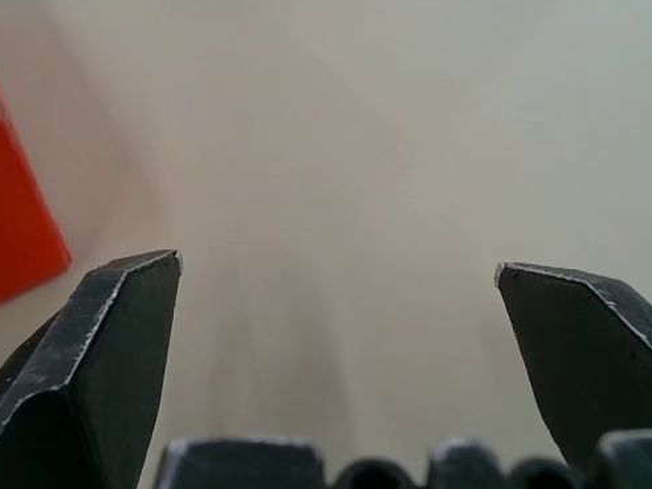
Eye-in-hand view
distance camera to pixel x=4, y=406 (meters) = 0.055
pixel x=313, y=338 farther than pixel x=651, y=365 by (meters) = 0.067
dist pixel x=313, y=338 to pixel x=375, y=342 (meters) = 0.016
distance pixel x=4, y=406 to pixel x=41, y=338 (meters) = 0.010
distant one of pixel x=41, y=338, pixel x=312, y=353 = pixel x=312, y=353
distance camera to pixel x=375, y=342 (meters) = 0.134
